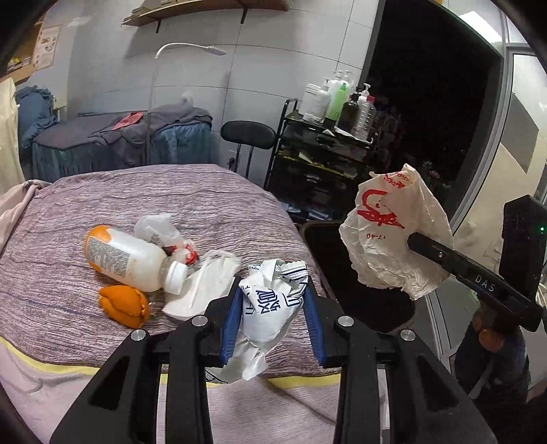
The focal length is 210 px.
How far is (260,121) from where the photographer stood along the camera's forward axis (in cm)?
114.1

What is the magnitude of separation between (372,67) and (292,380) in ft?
4.390

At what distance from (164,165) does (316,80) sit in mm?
970

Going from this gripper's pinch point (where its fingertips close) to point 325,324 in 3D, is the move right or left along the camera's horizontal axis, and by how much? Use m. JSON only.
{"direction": "right", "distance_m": 0.021}

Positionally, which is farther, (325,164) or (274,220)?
(325,164)

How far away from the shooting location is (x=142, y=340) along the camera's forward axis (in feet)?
0.199

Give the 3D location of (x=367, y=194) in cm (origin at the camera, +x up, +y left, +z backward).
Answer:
(3.4, -9.3, -19.3)

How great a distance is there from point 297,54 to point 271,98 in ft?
1.045

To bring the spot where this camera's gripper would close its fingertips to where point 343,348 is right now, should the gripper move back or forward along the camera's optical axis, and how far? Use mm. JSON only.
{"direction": "back", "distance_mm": 65}

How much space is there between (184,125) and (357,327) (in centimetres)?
102.7

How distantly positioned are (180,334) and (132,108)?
187.4 centimetres

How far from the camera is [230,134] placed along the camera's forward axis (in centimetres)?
102.7

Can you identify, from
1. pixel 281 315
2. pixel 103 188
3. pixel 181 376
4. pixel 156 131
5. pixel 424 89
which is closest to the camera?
pixel 181 376

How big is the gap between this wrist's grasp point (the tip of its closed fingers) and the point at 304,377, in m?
0.101

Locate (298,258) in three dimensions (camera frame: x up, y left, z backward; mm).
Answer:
(-41, -35, -296)

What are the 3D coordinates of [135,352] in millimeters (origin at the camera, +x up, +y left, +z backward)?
(-44, 50, -54)

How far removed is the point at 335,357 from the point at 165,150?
2.990 feet

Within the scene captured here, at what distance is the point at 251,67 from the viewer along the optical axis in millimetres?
949

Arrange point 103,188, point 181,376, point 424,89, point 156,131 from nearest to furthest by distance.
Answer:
point 181,376 → point 103,188 → point 156,131 → point 424,89

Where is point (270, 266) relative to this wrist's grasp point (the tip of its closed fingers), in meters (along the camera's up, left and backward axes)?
(0.014, 0.002, 0.015)

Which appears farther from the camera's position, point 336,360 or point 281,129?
point 281,129

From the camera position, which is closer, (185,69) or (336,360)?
(336,360)

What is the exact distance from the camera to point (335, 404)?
127mm

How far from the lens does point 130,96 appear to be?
3.711ft

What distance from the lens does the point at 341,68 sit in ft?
2.801

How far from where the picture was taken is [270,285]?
10.8 centimetres

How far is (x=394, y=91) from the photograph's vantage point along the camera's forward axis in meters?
2.054
